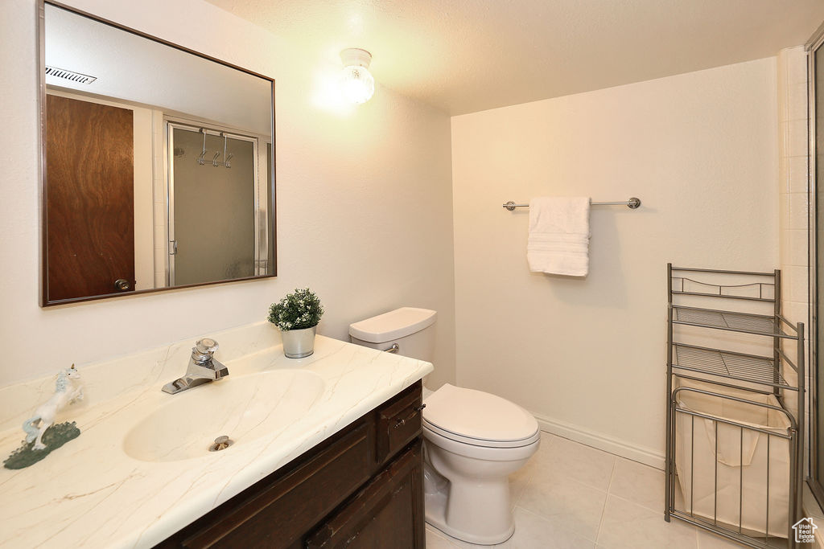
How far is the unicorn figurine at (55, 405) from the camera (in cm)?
82.1
